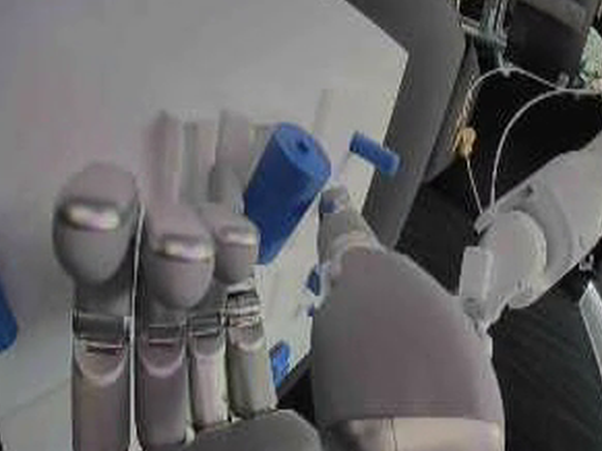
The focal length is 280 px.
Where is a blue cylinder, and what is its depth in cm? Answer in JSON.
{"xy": [292, 166], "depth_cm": 12.8}
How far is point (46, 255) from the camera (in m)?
0.088
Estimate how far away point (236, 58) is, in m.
0.115
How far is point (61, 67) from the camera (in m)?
0.066
